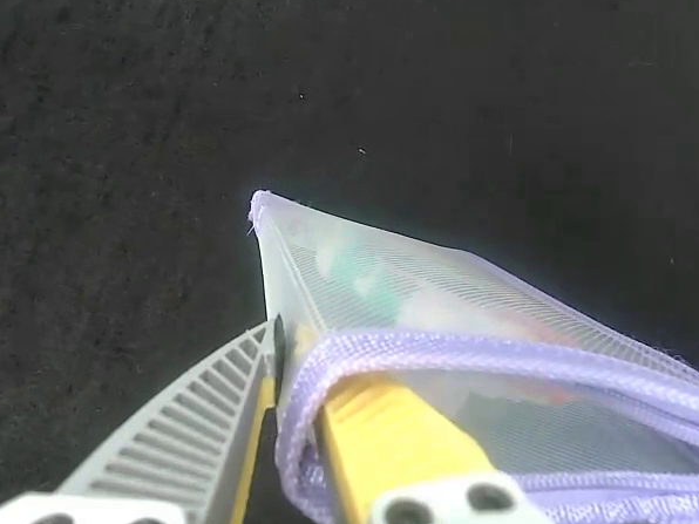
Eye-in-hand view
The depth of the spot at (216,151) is 287 mm.
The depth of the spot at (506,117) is 319 mm.
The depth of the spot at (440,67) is 310 mm.
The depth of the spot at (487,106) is 317 mm.
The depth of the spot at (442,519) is 71 mm.
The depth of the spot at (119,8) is 273 mm.
